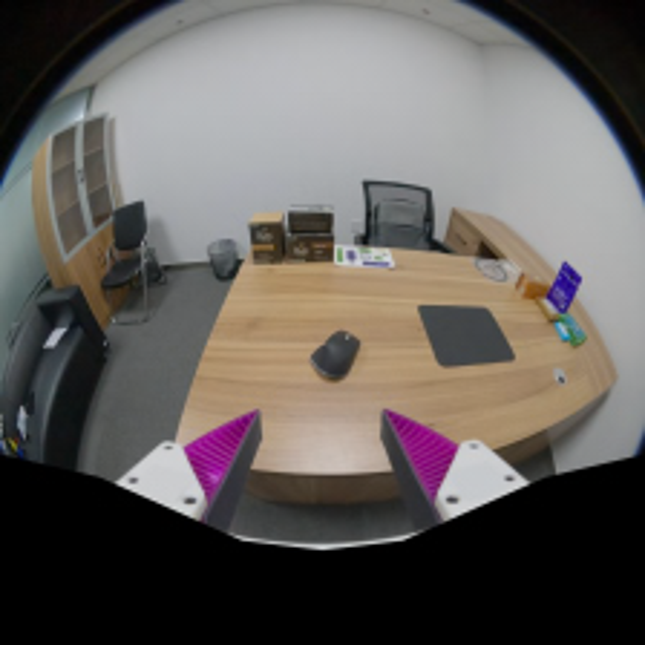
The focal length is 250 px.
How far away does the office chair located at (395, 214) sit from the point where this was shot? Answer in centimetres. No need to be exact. That's 117 centimetres.
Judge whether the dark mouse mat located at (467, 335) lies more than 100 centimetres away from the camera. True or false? false
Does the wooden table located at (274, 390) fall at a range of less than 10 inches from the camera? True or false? false
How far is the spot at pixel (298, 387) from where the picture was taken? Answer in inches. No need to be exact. The camera is 18 inches from the spot at pixel (298, 387).
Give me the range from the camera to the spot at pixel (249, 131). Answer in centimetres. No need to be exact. I'd say 137 centimetres.
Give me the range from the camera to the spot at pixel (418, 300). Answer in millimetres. I'd estimate 668 millimetres.
